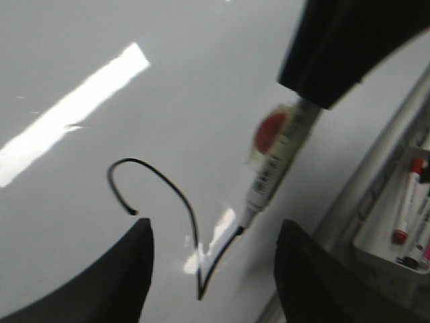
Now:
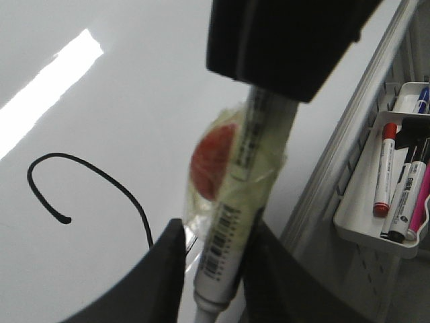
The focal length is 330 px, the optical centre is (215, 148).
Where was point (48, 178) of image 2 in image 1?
[124, 175]
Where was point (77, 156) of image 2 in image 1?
[147, 160]
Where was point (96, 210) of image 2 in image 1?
[158, 205]
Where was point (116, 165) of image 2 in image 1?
[176, 171]
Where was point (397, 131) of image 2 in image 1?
[423, 166]
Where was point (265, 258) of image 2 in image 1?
on the gripper
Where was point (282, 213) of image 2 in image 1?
[307, 227]
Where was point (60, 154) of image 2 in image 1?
[134, 157]
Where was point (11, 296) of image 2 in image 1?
hidden
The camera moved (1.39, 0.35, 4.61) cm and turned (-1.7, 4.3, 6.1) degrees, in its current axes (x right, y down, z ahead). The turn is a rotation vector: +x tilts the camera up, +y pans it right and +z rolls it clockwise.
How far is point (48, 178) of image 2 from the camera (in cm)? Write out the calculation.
In image 1: (124, 175)
Lens distortion: small
Without the rotation = (124, 175) rotated by (1.7, -4.3, -6.1) degrees = (100, 177)
Parallax in x = 100 − 48 = 52 px
Pixels from centre = 100 − 215 = -115 px
Depth = (focal length × move right − pixels from centre × move ahead) / parallax = (330 × 1.39 − (-115) × 4.61) / 52 = (458.7 − (-530.15)) / 52 = 988.85 / 52 = 19.0 cm
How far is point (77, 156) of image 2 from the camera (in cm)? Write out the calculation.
In image 1: (147, 160)
Lens distortion: small
Without the rotation = (147, 160) rotated by (1.7, -4.3, -6.1) degrees = (122, 159)
Parallax in x = 122 − 77 = 45 px
Pixels from centre = 122 − 215 = -93 px
Depth = (focal length × move right − pixels from centre × move ahead) / parallax = (330 × 1.39 − (-93) × 4.61) / 45 = (458.7 − (-428.73)) / 45 = 887.43 / 45 = 19.7 cm
